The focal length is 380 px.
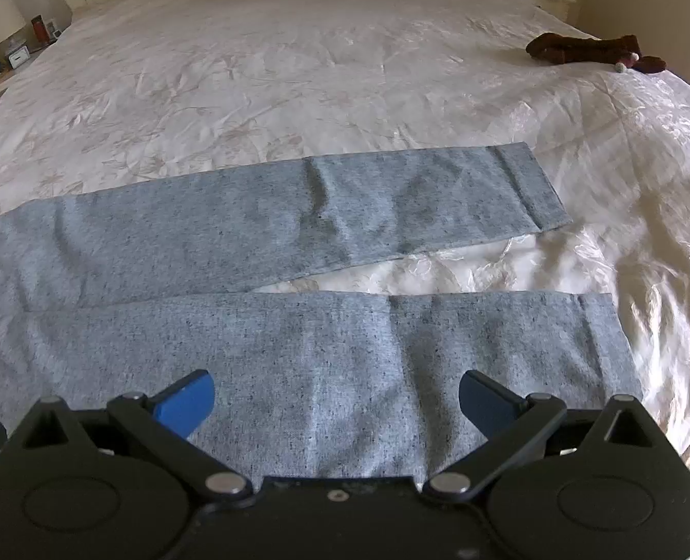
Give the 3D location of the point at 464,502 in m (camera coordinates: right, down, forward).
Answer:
(0.020, 0.036, 0.053)

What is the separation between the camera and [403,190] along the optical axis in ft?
1.311

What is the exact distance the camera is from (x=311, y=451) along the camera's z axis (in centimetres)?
25.5

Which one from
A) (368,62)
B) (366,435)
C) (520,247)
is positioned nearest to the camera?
(366,435)

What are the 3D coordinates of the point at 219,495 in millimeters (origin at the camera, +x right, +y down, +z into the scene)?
(-20, 35, 53)

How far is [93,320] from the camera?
1.031ft

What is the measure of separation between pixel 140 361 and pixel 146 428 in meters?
0.256

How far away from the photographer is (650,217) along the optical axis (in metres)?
0.375

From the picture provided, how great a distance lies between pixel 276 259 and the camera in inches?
13.86

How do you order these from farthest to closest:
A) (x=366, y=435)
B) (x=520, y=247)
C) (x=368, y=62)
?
(x=368, y=62)
(x=520, y=247)
(x=366, y=435)

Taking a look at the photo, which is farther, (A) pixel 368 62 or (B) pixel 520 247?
(A) pixel 368 62

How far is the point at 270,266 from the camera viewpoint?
34.7 centimetres

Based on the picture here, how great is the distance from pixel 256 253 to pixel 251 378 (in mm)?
126

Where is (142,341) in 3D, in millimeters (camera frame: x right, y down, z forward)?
(-177, 53, 301)

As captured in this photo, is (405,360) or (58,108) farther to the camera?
(58,108)

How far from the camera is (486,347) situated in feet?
1.006

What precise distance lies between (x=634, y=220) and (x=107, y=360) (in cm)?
59.9

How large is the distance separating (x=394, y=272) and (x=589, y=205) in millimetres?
275

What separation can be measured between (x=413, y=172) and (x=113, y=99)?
1.962 ft

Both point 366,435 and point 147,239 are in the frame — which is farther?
point 147,239

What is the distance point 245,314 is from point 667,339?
1.416 feet

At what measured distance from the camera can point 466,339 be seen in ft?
1.014

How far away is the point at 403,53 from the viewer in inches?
23.55
